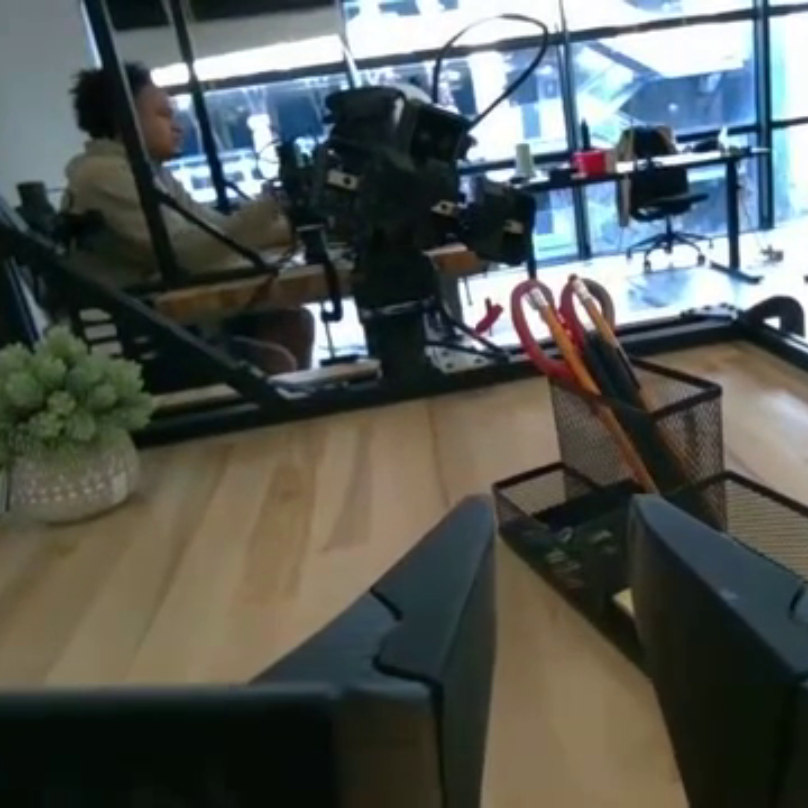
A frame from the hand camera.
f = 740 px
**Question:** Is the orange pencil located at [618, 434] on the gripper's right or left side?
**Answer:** Right.

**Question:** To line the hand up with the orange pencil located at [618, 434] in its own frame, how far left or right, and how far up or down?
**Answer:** Right 5.4 centimetres, then down 11.3 centimetres.

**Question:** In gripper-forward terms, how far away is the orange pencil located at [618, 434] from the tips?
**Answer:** 30.6 centimetres.

